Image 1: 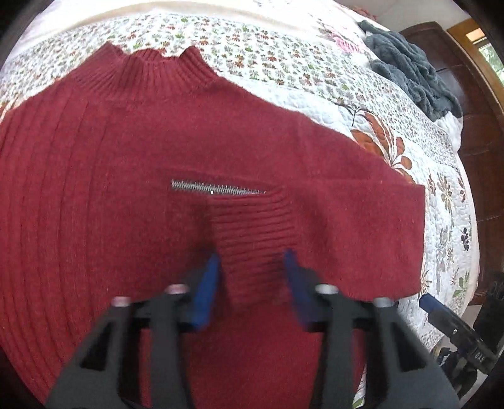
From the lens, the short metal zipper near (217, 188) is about 13.2 cm away.
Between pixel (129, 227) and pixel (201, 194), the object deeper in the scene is pixel (201, 194).
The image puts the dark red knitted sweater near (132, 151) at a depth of 11.3 cm.
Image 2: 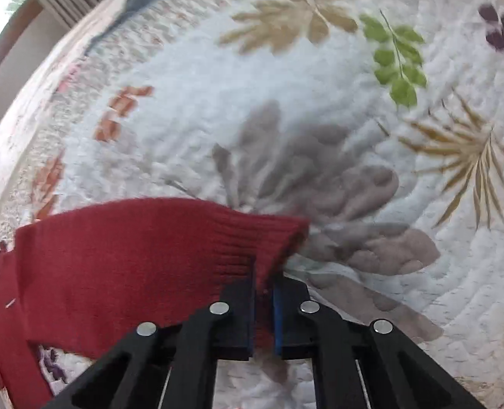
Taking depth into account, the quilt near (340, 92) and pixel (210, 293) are 13.2 cm apart.
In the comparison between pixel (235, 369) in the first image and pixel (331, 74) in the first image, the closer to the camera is pixel (235, 369) in the first image.
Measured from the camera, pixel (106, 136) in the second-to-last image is 10.6 cm away.
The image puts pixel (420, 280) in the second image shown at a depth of 9.2 cm.
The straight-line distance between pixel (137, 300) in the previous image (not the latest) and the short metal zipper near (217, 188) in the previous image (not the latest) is 9.3 cm.
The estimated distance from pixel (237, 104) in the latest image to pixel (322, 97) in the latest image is 5.3 cm.
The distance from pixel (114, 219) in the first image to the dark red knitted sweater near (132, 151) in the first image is 4.9 cm.
